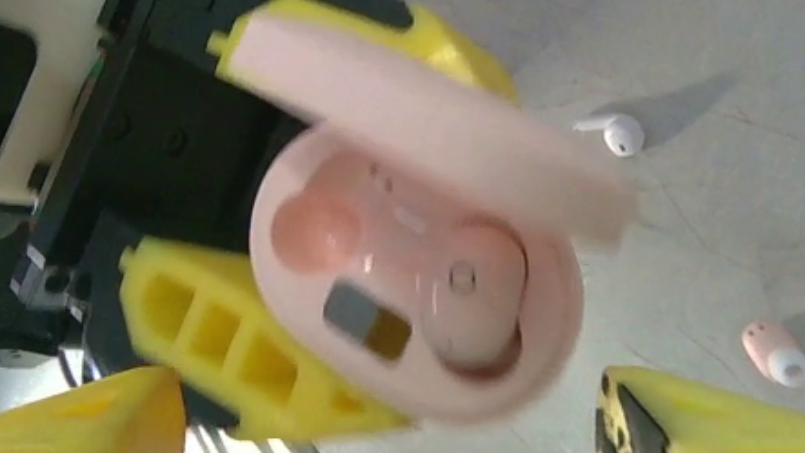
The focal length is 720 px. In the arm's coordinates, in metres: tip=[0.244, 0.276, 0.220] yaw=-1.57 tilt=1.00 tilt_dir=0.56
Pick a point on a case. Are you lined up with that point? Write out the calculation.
Case: pixel (413, 279)
Spot straight below the gripper: (469, 401)
Gap right in the image ≈ -0.006 m
Gap up in the image ≈ 0.019 m
Image right, in the arm's axes = (cos(yaw), sin(yaw)) = (cos(-1.57), sin(-1.57)) = (0.001, -1.000)
Image up, in the arm's axes = (-sin(yaw), cos(yaw)) = (1.000, 0.001)
Move = gap right × image right + gap up × image up = -0.006 × (0.001, -1.000) + 0.019 × (1.000, 0.001) = (0.019, 0.006) m
New position = tip + move = (0.244, 0.276) + (0.019, 0.006) = (0.263, 0.282) m
Length of the move = √(0.019² + 0.006²) = 0.01992 m
Lined up (within 0.02 m)? 0.01992 < 0.02, so yes
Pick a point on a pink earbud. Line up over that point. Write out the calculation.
Pink earbud: pixel (776, 357)
Spot straight below the gripper: (469, 401)
Gap right in the image ≈ 0.006 m
Gap up in the image ≈ 0.010 m
Image right, in the arm's axes = (cos(yaw), sin(yaw)) = (cos(-1.57), sin(-1.57)) = (0.001, -1.000)
Image up, in the arm's axes = (-sin(yaw), cos(yaw)) = (1.000, 0.001)
Move = gap right × image right + gap up × image up = 0.006 × (0.001, -1.000) + 0.010 × (1.000, 0.001) = (0.010, -0.006) m
New position = tip + move = (0.244, 0.276) + (0.010, -0.006) = (0.254, 0.270) m
Length of the move = √(0.010² + (-0.006)²) = 0.012 m
Lined up to begin with (within 0.02 m)? 0.012 < 0.02, so yes
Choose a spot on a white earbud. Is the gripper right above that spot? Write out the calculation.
White earbud: pixel (622, 135)
Spot straight below the gripper: (469, 401)
Gap right in the image ≈ -0.039 m, ignoring height (the point only appears right of the landing spot because of the viewpoint)
Gap up in the image ≈ 0.099 m
Image right, in the arm's axes = (cos(yaw), sin(yaw)) = (cos(-1.57), sin(-1.57)) = (0.001, -1.000)
Image up, in the arm's axes = (-sin(yaw), cos(yaw)) = (1.000, 0.001)
Move = gap right × image right + gap up × image up = -0.039 × (0.001, -1.000) + 0.099 × (1.000, 0.001) = (0.099, 0.039) m
New position = tip + move = (0.244, 0.276) + (0.099, 0.039) = (0.343, 0.315) m
Length of the move = √(0.099² + 0.039²) = 0.106 m
Lined up (within 0.02 m)? 0.106 ≥ 0.02, so no
